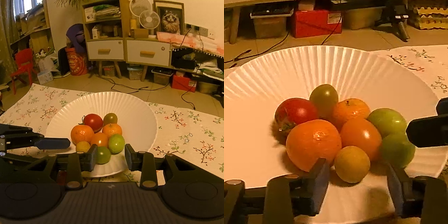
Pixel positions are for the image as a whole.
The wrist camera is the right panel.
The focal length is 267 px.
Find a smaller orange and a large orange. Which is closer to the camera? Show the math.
Smaller orange: pixel (352, 110), depth ≈ 23.2 cm
Large orange: pixel (313, 143), depth ≈ 18.7 cm
Depths: 18.7 < 23.2
Answer: large orange
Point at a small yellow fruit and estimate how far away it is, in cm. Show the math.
Location: (352, 163)
Edge pixels: (338, 152), (365, 177)
Apparent span = √((365 - 338)² + (177 - 152)²) = 37 px
Physical span ≈ 2.6 cm
Distance = focal length × physical span / apparent span = 267 × 2.6 / 37 = 18.8 cm
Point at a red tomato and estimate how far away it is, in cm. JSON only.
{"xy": [295, 112], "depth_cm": 21.7}
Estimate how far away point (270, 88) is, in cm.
26.2
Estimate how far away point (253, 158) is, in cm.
19.4
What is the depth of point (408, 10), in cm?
136.2
